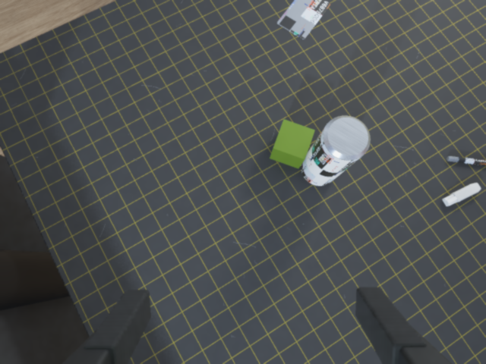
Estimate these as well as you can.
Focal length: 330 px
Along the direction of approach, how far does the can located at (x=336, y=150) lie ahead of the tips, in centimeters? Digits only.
24.9
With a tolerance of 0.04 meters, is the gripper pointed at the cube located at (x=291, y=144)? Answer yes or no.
no
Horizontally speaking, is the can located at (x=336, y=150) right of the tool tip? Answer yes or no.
yes
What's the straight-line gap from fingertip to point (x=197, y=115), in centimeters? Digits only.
42.0
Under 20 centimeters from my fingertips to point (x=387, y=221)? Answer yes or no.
no
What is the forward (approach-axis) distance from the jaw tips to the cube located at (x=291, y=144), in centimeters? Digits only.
34.4
